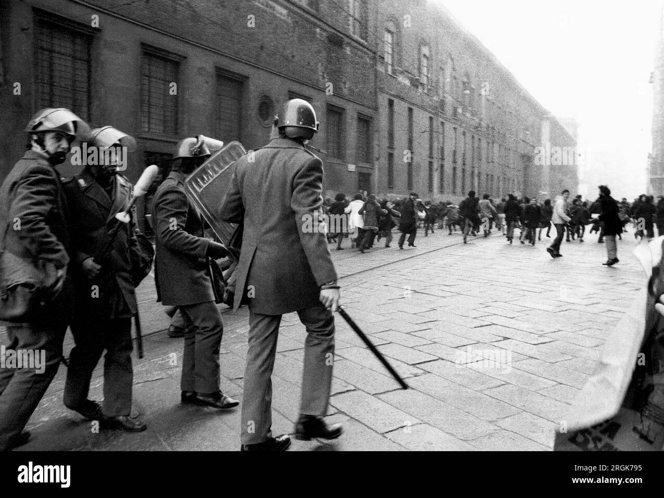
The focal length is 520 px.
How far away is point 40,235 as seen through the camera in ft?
7.30

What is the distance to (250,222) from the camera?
2428 millimetres

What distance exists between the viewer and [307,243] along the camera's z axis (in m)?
2.32

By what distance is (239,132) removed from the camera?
13959 millimetres

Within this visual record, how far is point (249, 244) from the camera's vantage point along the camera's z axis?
2422 mm

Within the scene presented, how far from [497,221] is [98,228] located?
75.6 feet

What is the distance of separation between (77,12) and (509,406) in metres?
10.1

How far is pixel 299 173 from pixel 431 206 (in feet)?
68.3

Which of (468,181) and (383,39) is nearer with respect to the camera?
(383,39)

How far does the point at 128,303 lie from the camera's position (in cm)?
267

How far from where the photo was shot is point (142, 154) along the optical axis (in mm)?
10969

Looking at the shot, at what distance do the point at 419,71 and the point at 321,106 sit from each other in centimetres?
1002

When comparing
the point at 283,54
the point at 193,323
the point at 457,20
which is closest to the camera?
the point at 193,323

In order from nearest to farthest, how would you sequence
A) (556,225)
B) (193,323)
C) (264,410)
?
(264,410)
(193,323)
(556,225)

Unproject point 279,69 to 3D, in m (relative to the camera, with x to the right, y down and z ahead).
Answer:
(-1.51, -5.13, 14.95)

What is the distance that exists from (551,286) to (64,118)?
6.42 meters

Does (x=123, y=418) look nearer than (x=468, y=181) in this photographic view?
Yes

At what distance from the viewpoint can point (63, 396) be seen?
2.93 meters

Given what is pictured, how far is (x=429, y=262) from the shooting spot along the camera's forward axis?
10.2 meters

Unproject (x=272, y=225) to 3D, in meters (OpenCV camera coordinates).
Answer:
(-0.27, -0.11, 2.36)

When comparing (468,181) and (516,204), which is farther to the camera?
(468,181)

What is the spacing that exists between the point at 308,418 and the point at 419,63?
25.4 m

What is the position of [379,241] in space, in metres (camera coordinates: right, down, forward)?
(1.48, -0.24, 16.22)
